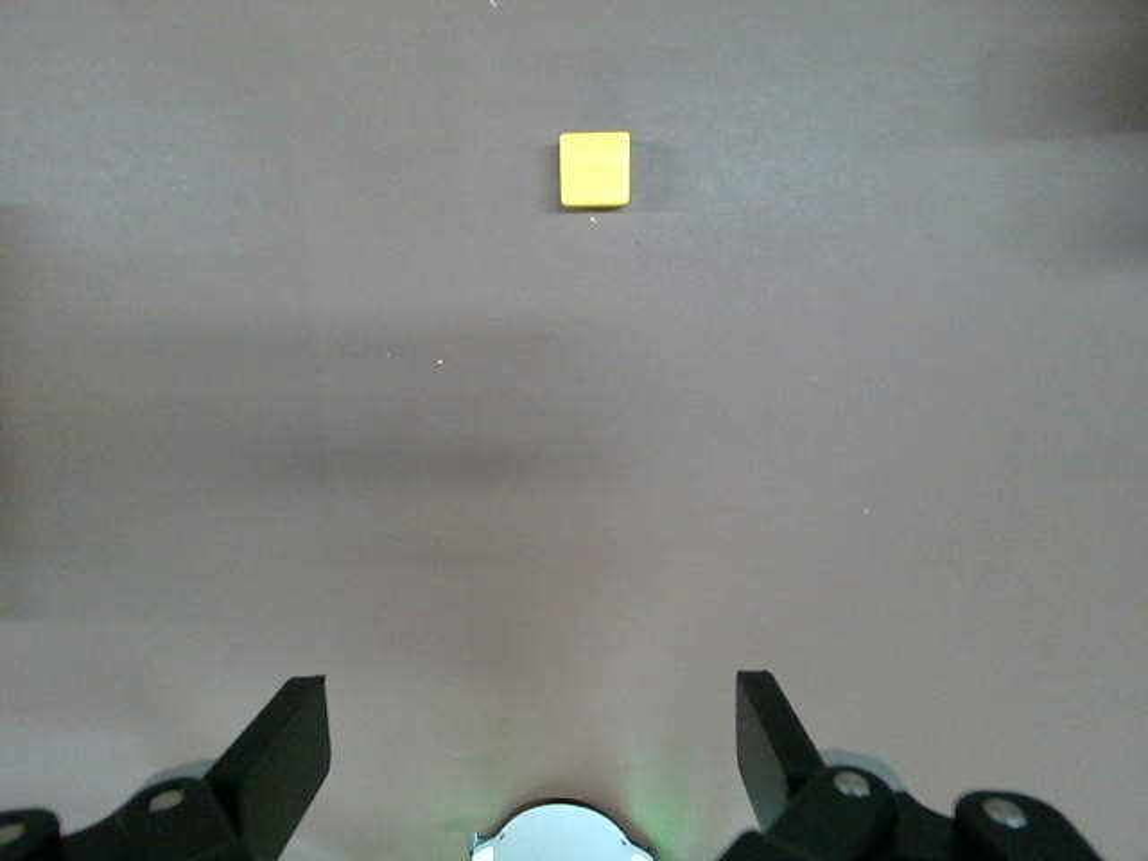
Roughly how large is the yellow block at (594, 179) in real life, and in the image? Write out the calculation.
Actual size: about 5.2 cm
Edges: (594, 131), (594, 207)
Apparent size = 207 - 131 = 76 px
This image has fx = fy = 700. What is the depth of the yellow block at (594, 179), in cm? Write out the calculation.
Depth = focal length * actual size / apparent size = 700 * 5.2 / 76 = 47.9 cm
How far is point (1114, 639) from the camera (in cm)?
62.5
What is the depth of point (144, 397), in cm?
61.5
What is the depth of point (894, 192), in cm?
53.3
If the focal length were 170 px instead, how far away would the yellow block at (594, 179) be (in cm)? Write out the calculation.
Depth = focal length * actual size / apparent size = 170 * 5.2 / 76 = 11.6 cm
